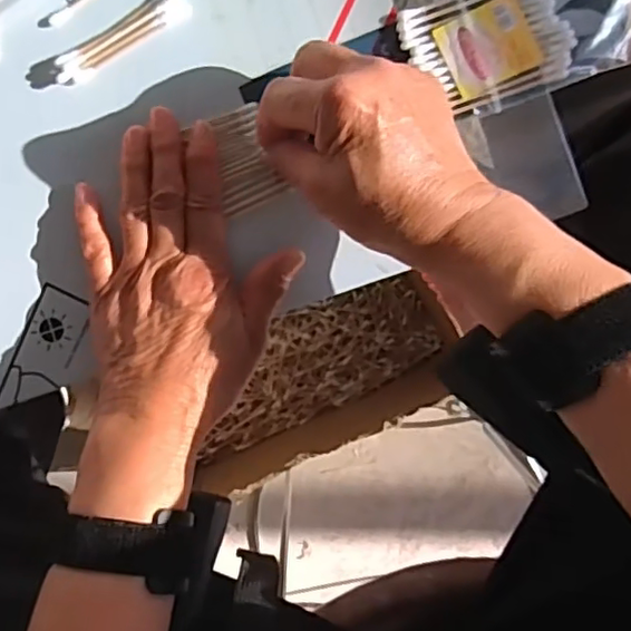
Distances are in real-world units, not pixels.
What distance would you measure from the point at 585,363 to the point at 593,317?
0.058ft

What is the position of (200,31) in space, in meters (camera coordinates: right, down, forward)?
(-0.065, -0.156, 0.345)

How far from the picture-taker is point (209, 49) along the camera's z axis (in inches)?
13.67

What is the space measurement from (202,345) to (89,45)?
0.575 feet

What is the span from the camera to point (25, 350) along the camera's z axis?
364 millimetres

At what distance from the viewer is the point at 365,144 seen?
0.28 metres

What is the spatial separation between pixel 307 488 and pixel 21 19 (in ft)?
2.14

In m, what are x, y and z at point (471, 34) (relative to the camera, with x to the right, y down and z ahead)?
(0.076, -0.146, 0.346)

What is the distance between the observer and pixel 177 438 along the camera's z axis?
1.035 ft

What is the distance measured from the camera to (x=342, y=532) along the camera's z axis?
0.84 metres

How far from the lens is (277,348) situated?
31.33 inches

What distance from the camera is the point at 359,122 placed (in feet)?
0.91

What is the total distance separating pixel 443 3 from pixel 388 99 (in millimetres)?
99

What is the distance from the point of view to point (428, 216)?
28.6 cm

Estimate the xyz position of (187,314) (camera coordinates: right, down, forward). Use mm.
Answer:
(-67, -2, 328)

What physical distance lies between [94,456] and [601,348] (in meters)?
0.22

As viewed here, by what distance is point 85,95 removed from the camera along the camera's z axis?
346 mm
